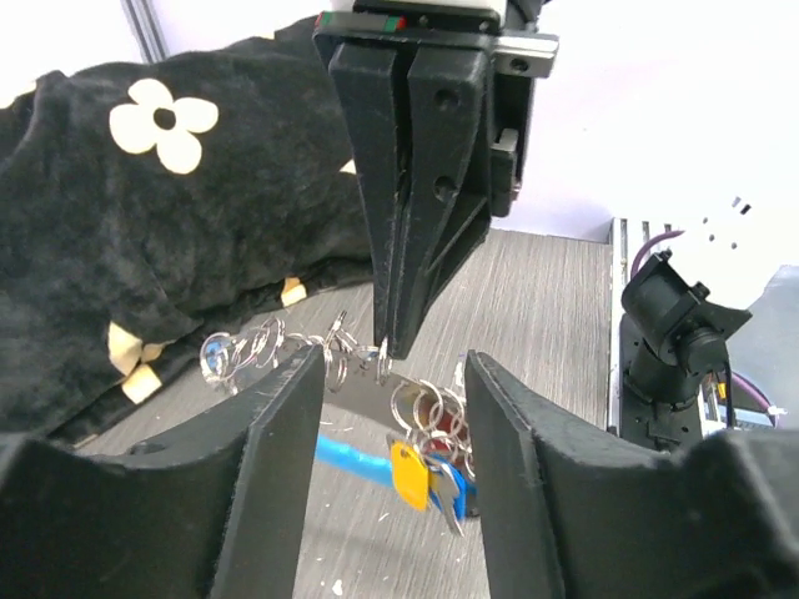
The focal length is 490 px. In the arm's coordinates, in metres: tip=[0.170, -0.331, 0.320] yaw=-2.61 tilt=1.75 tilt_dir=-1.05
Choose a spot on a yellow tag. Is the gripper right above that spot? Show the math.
Yellow tag: at (408, 468)
Going straight down, the gripper lands at: (408, 492)
Gap right in the picture ≈ 0.000 m
Gap up in the picture ≈ 0.008 m
Picture right, in the arm's axes = (cos(yaw), sin(yaw)) = (cos(-2.61), sin(-2.61)) = (-0.862, -0.507)
Picture up, in the arm's axes = (-sin(yaw), cos(yaw)) = (0.507, -0.862)
Move = gap right × picture right + gap up × picture up = 0.000 × (-0.862, -0.507) + 0.008 × (0.507, -0.862) = (0.004, -0.007) m
Target = tip + move = (0.170, -0.331) + (0.004, -0.007) = (0.174, -0.338) m
Distance to move = √(0.004² + (-0.007)²) = 0.008 m
Lined up (within 0.02 m)? 0.008 < 0.02, so yes
